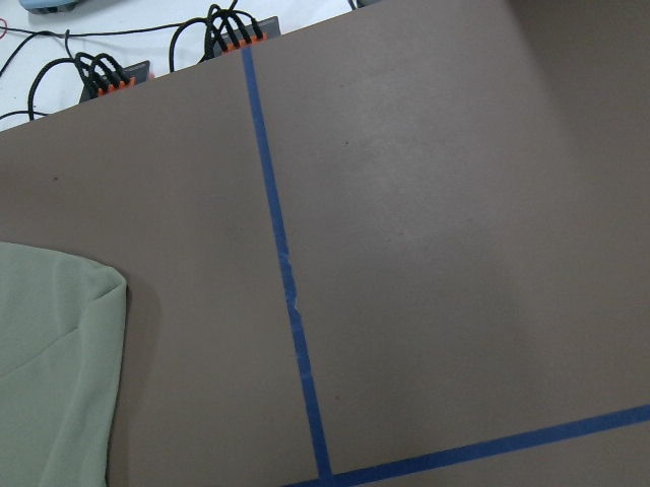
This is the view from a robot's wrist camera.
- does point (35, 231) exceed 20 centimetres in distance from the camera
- Yes.
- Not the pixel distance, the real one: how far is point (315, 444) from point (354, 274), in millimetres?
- 134 millimetres.
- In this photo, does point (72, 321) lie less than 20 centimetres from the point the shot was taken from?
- No.
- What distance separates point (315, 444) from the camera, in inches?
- 13.9 inches.
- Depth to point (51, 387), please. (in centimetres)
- 40.8 centimetres.
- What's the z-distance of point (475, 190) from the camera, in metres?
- 0.385 metres.
